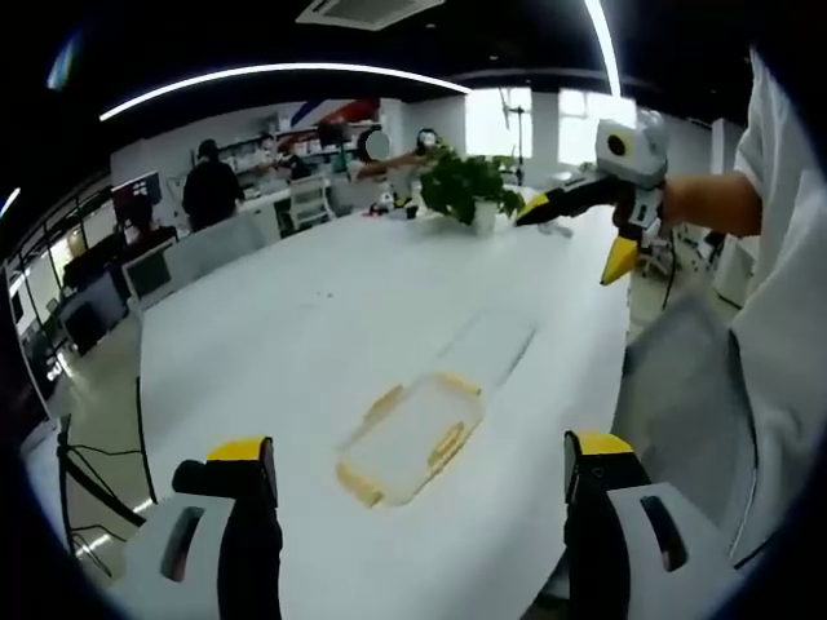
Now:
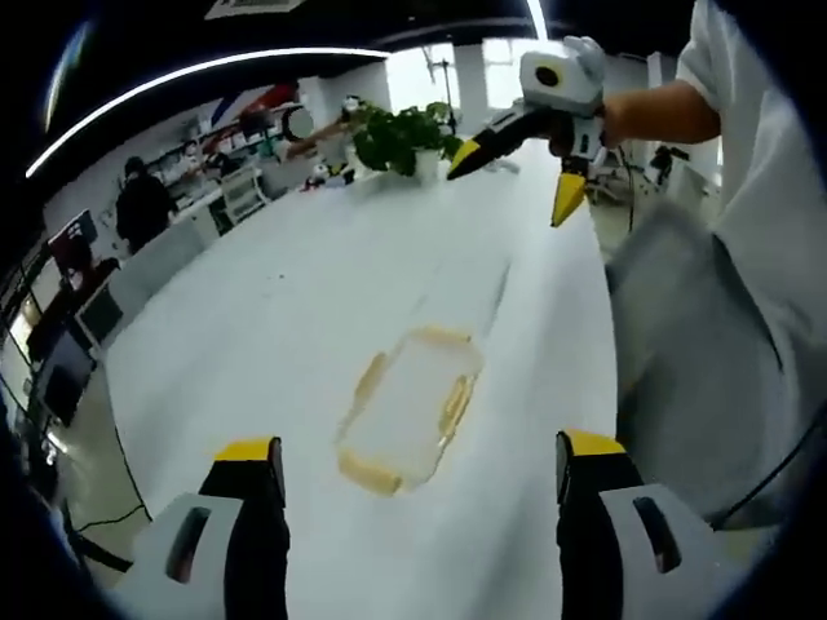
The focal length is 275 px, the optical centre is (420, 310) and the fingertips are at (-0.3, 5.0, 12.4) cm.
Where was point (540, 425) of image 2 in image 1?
[519, 481]
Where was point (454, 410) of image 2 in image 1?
[444, 451]
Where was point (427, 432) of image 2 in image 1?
[416, 463]
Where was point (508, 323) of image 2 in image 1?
[518, 386]
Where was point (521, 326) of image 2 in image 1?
[529, 390]
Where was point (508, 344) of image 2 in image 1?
[512, 404]
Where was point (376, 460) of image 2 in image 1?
[366, 473]
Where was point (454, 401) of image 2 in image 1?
[446, 443]
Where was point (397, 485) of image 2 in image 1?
[377, 498]
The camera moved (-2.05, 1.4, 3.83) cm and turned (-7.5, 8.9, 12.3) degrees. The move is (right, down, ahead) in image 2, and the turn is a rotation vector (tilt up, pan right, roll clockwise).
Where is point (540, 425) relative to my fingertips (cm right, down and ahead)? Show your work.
Match in image 1: (519, 481)
Lens distortion: too large to triangulate
Depth ≈ 24.0 cm
Right of the camera ≈ 12.1 cm
Down from the camera ≈ 11.6 cm
Offset = (right, down, depth) − fingertips = (12.1, 11.6, 24.0) − (-0.3, 5.0, 12.4) = (12.4, 6.6, 11.6) cm
Between the fingers? no
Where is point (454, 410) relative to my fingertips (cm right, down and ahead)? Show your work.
Match in image 1: (444, 451)
Lens distortion: too large to triangulate
Depth ≈ 24.7 cm
Right of the camera ≈ 3.2 cm
Down from the camera ≈ 9.4 cm
Offset = (right, down, depth) − fingertips = (3.2, 9.4, 24.7) − (-0.3, 5.0, 12.4) = (3.5, 4.4, 12.3) cm
Between the fingers? no
